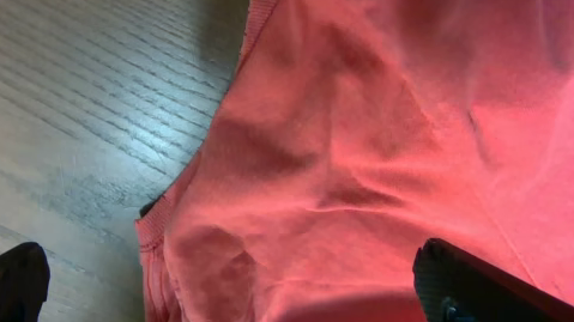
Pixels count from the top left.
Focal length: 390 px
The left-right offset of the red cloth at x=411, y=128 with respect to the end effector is 0.08 m right.
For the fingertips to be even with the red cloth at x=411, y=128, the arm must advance 0.07 m.
